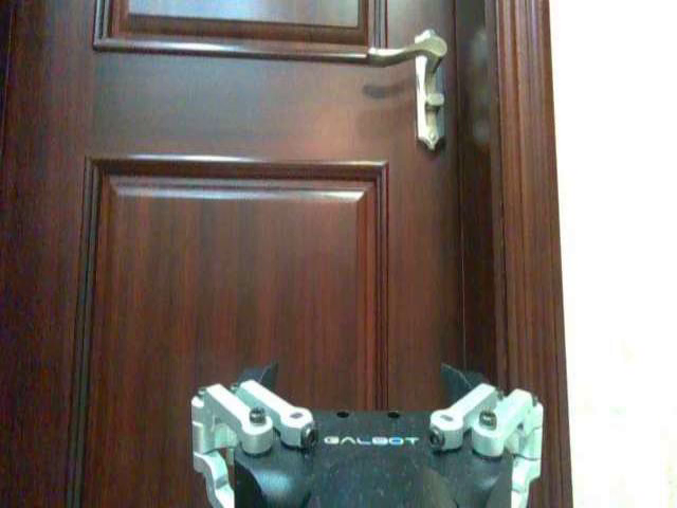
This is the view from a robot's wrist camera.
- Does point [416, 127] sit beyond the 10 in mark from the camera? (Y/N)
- Y
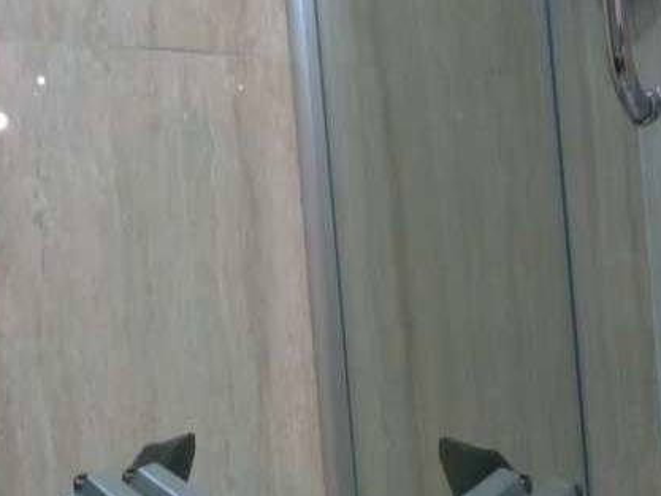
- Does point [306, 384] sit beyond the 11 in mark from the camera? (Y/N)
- Y
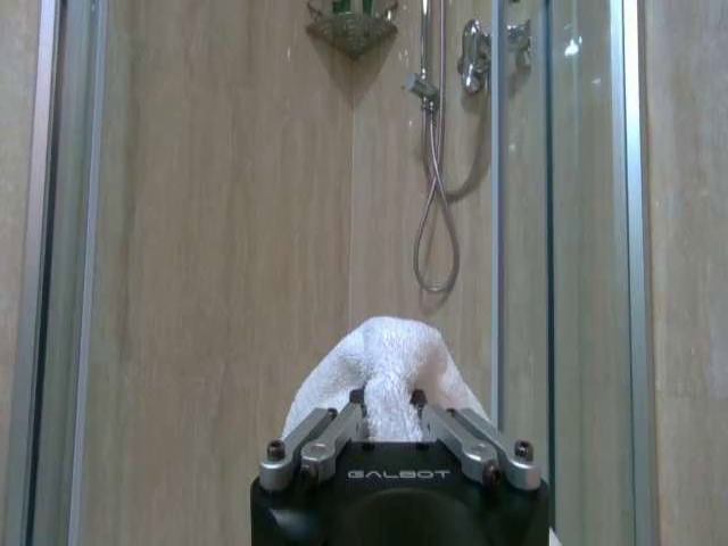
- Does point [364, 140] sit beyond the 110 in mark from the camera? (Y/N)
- N
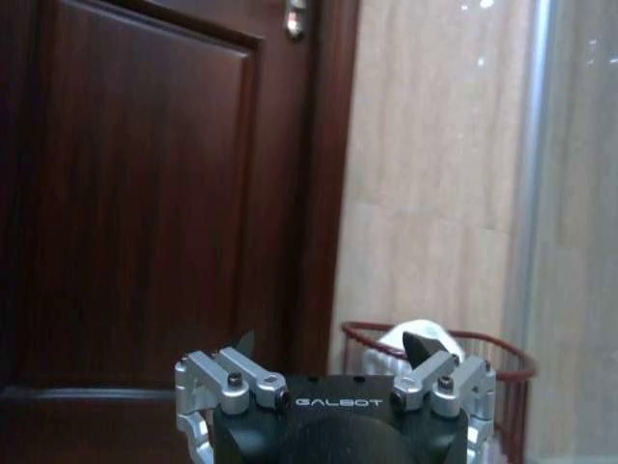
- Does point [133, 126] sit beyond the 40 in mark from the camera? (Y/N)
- N
